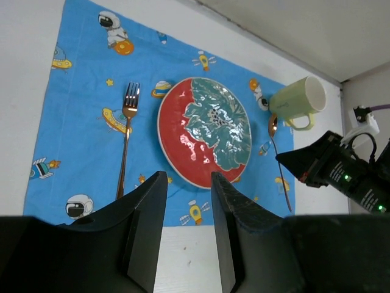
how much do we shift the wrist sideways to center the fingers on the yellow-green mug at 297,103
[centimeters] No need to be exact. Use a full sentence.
Seen from the wrist camera, the yellow-green mug at 297,103 is offset from the fingertips by 23 cm right.
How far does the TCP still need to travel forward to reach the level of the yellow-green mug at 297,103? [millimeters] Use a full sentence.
In the gripper's forward direction, the gap from the tips to the yellow-green mug at 297,103 measures 323 mm.
